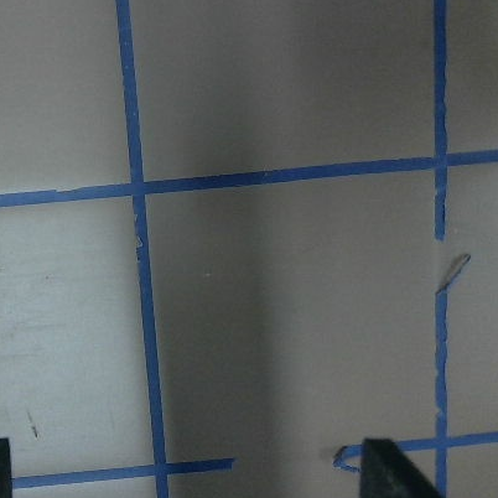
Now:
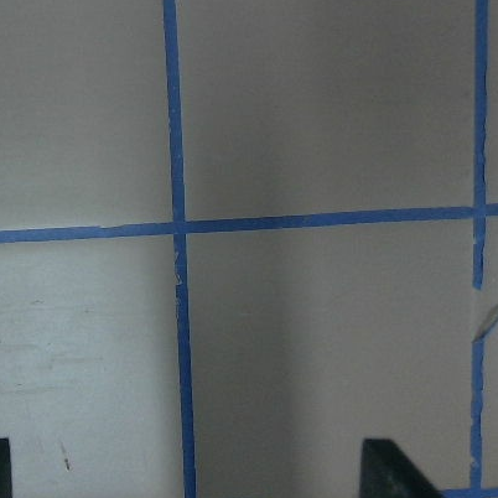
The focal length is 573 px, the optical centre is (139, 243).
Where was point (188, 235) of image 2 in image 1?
[147, 196]
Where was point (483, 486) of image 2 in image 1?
[449, 435]
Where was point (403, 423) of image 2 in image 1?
[368, 376]
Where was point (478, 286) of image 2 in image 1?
[440, 237]
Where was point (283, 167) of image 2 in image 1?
[241, 123]
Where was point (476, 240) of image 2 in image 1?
[437, 191]
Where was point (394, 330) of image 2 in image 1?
[358, 284]
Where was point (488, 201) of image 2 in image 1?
[449, 151]
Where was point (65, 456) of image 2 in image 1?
[32, 424]
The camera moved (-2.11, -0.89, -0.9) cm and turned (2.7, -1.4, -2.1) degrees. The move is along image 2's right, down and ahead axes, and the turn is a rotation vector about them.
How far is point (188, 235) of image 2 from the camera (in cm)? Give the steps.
Match in image 1: (147, 196)
Lens distortion: small
With the camera's turn undone = (147, 196) rotated by (-2.7, 1.4, 2.1) degrees = (162, 224)
Parallax in x = 162 - 188 = -26 px
Pixels from centre = 162 - 139 = 23 px
Depth = (focal length * move right - pixels from centre * move ahead) / parallax = (573 * (-2.11) - 23 * (-0.9)) / (-26) = (-1209.03 - (-20.7)) / (-26) = -1188.33 / (-26) = 45.7 cm
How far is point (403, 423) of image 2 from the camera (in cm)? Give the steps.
Match in image 1: (368, 376)
Lens distortion: small
With the camera's turn undone = (368, 376) rotated by (-2.7, 1.4, 2.1) degrees = (382, 415)
Parallax in x = 382 - 403 = -21 px
Pixels from centre = 382 - 139 = 243 px
Depth = (focal length * move right - pixels from centre * move ahead) / parallax = (573 * (-2.11) - 243 * (-0.9)) / (-21) = (-1209.03 - (-218.7)) / (-21) = -990.33 / (-21) = 47.2 cm
